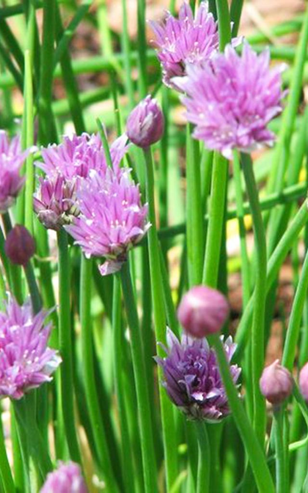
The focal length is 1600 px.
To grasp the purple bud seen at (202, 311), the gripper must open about 15 mm.
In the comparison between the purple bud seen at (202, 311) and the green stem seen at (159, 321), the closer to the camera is the purple bud.
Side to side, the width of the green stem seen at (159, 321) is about 3 mm.
